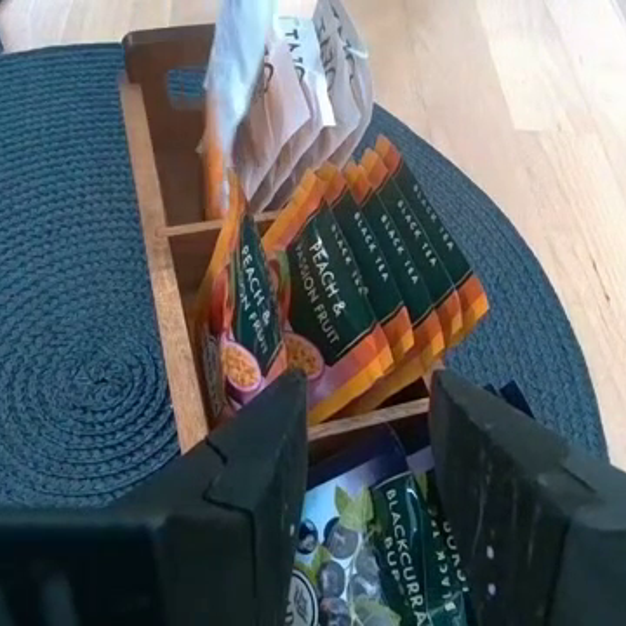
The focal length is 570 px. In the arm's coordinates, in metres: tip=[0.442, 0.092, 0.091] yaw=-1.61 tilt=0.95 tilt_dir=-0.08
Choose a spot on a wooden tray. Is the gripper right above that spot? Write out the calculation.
Wooden tray: at (167, 51)
Going straight down, the gripper lands at: (347, 496)
Gap right in the image: about -0.070 m
Gap up in the image: about 0.157 m
Image right, in the arm's axes = (cos(yaw), sin(yaw)) = (cos(-1.61), sin(-1.61)) = (-0.039, -0.999)
Image up, in the arm's axes = (-sin(yaw), cos(yaw)) = (0.999, -0.039)
Move = gap right * image right + gap up * image up = -0.070 * (-0.039, -0.999) + 0.157 * (0.999, -0.039) = (0.160, 0.064) m
Goal = tip + move = (0.442, 0.092) + (0.160, 0.064) = (0.602, 0.156) m
Distance to move = sqrt(0.160^2 + 0.064^2) = 0.172 m
Lined up (within 0.02 m)? 0.172 >= 0.02, so no
